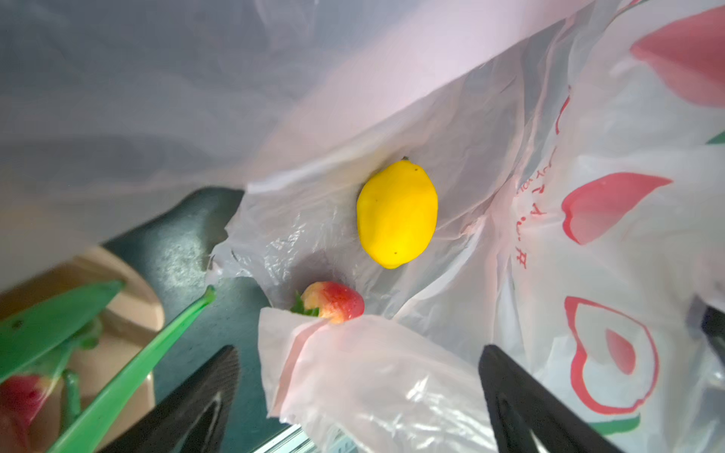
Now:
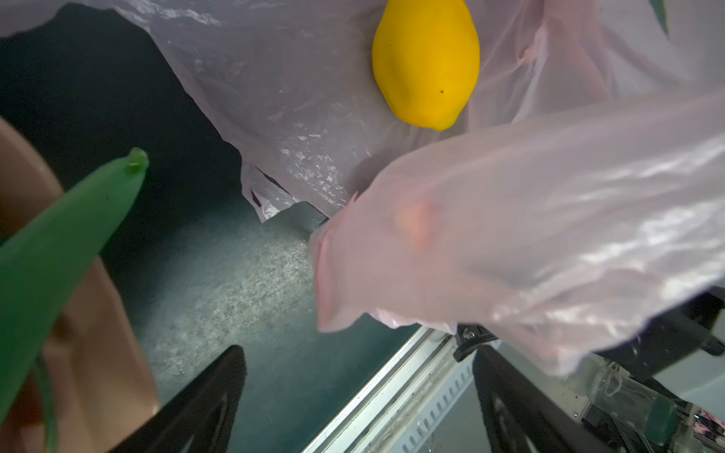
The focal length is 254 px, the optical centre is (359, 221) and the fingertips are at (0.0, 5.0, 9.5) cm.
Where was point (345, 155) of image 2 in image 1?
[309, 251]
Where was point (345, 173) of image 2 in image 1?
[297, 259]
